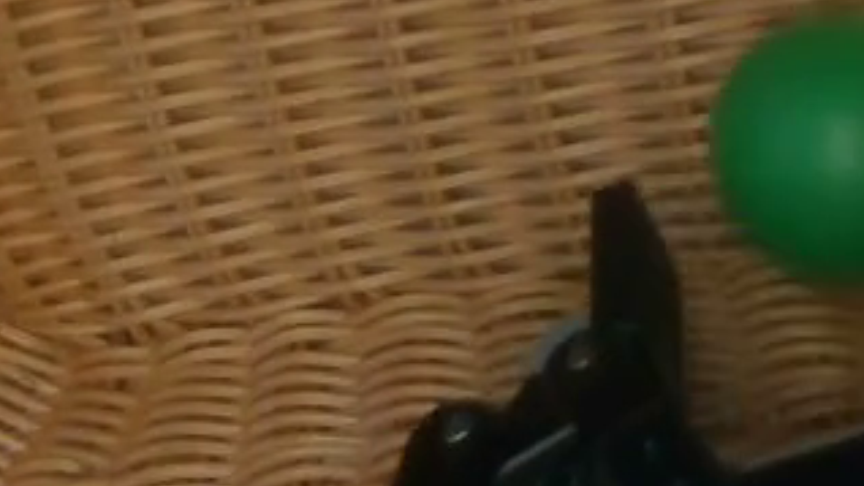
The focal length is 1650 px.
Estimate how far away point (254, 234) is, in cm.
32.8
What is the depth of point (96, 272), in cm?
33.7
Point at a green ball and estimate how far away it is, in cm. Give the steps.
Location: (843, 128)
Endpoints: (835, 18), (854, 281)
Apparent size = sqrt((854 - 835)^2 + (281 - 18)^2) = 264 px
Real size: about 4.3 cm
Depth = focal length * real size / apparent size = 1650 * 4.3 / 264 = 26.9 cm
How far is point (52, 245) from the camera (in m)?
0.337
